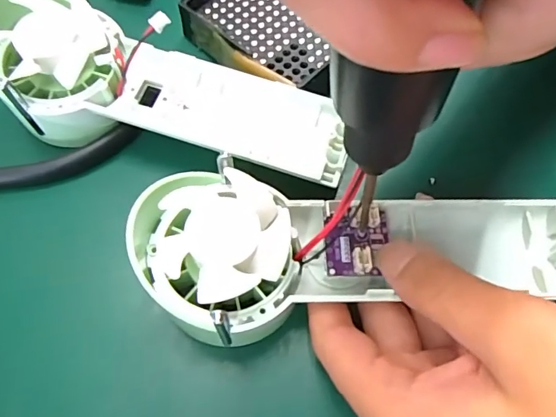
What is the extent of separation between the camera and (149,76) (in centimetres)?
23.1

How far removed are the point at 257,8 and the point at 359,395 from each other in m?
0.21

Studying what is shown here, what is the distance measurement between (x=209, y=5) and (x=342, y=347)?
0.20m

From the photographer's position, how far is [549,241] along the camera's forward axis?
0.656 ft

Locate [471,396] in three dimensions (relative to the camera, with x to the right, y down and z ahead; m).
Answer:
(0.053, 0.052, 0.129)

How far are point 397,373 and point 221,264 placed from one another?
68mm

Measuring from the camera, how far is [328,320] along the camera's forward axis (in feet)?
0.58

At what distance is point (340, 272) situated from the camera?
182 millimetres

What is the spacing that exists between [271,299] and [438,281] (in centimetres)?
6.0

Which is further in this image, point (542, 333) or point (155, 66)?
point (155, 66)

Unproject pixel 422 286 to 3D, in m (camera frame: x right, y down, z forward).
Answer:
(0.048, 0.026, 0.156)

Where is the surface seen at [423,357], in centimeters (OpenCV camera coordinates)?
(5.3, 5.5, 17.1)

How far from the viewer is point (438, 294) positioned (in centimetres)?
14.9

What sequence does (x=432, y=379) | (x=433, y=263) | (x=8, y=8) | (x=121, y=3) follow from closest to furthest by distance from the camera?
(x=432, y=379) → (x=433, y=263) → (x=8, y=8) → (x=121, y=3)

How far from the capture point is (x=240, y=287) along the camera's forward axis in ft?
0.52

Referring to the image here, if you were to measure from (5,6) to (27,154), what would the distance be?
7.2cm

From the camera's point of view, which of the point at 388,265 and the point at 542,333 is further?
the point at 388,265

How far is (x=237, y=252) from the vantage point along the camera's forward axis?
166mm

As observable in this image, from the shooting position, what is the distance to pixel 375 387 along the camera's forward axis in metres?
0.15

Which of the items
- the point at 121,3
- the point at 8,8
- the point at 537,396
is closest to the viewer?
the point at 537,396

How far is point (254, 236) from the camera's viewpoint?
0.551 feet

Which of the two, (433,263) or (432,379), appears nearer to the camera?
(432,379)
